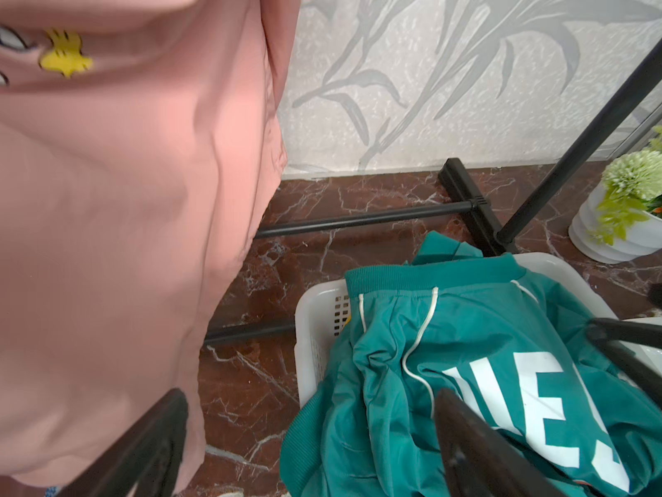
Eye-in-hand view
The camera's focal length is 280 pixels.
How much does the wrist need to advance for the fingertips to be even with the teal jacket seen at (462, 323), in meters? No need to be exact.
The teal jacket seen at (462, 323): 0.13 m.
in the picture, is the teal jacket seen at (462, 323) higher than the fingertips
Yes.
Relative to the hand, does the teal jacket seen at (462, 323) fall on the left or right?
That's right.
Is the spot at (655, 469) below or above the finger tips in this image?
The spot at (655, 469) appears below the finger tips in the image.
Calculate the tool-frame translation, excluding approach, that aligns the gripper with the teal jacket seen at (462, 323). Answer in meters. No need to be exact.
Shift 0.13 m to the right and 0.08 m down.
